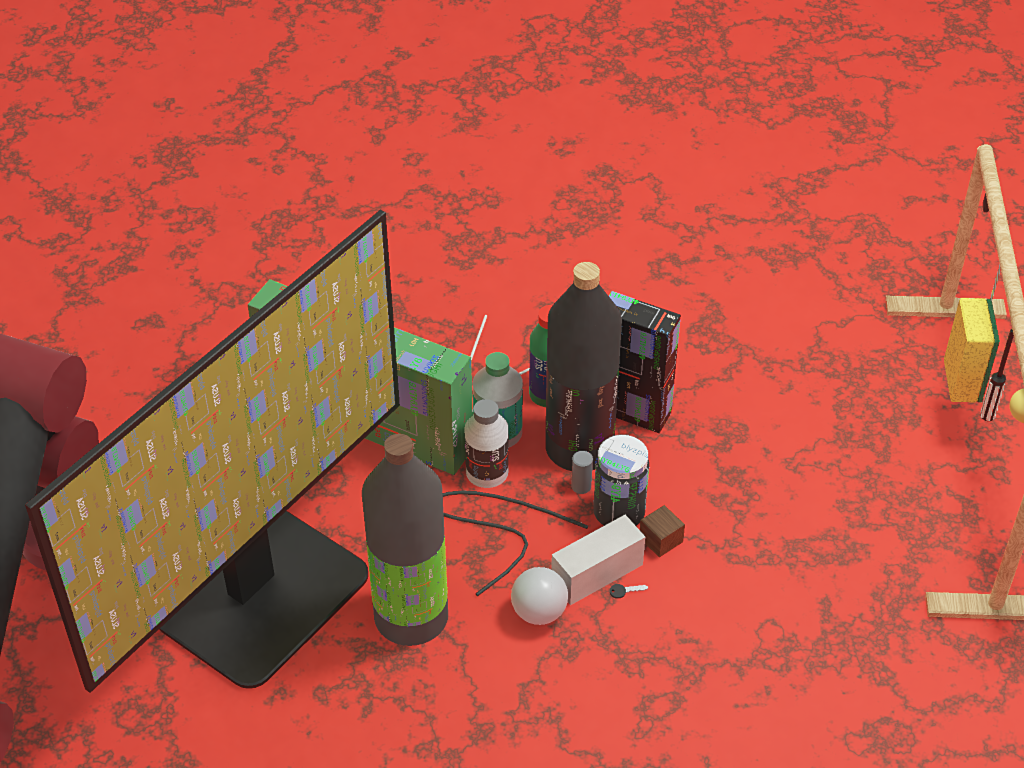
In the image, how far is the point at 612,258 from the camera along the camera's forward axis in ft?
8.317

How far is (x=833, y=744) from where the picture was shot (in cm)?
201.0

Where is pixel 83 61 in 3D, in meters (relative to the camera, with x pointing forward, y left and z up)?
(2.837, 0.675, 0.508)

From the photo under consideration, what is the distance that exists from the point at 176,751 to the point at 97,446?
17.39 inches

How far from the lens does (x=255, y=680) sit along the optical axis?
80.94 inches

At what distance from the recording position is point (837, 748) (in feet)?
6.583

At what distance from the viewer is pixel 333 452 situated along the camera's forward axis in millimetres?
2113

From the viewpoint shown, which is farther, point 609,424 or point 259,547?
point 609,424

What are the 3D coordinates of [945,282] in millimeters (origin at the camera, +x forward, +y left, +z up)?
(2423, -583, 137)

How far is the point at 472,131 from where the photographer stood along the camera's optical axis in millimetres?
2721

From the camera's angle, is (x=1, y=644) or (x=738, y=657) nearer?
(x=1, y=644)

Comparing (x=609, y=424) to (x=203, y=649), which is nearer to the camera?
(x=203, y=649)

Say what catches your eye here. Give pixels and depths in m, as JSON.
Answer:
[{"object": "ball", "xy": [539, 595], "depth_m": 2.073}, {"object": "box", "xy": [646, 362], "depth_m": 2.233}]

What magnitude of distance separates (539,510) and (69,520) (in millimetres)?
671

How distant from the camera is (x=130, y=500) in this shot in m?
1.814

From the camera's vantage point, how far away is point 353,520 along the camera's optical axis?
7.294 feet

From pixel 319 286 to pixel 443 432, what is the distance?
1.187 feet

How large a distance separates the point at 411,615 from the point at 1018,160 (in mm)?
1221
